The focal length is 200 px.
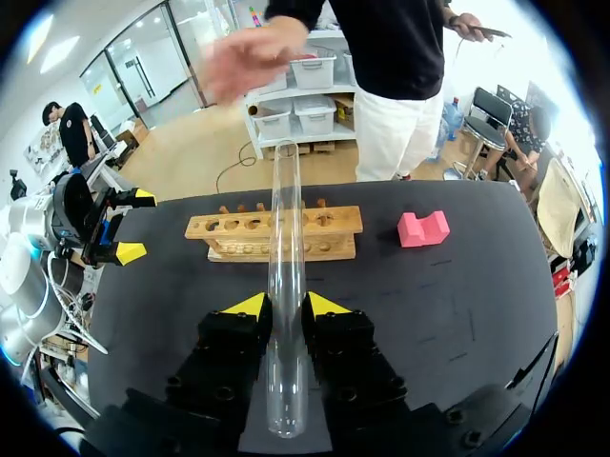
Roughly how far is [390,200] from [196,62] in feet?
11.671

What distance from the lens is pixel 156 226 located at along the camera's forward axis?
39.5 cm

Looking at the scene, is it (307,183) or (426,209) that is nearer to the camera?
(426,209)

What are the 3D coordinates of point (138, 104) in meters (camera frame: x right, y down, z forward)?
(-3.275, -2.509, 2.783)

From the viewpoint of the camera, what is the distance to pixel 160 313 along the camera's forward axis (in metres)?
0.277

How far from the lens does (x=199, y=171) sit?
1.796 meters

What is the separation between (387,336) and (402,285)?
0.262 ft

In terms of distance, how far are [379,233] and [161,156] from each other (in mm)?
2813

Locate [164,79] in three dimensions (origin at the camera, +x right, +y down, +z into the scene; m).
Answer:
(-2.588, -2.883, 2.675)

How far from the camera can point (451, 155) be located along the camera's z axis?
139.5cm

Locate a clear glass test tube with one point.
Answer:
[284,219]

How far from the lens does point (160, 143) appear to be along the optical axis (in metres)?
2.461

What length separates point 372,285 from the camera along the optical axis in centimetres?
26.6

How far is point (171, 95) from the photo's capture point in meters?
3.104

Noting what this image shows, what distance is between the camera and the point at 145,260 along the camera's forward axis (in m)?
0.347

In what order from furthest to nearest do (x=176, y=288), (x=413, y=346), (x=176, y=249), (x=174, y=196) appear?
1. (x=174, y=196)
2. (x=176, y=249)
3. (x=176, y=288)
4. (x=413, y=346)

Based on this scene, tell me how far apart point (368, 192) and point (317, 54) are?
110.0 cm

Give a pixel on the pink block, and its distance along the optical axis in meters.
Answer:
[422, 228], 0.279 meters
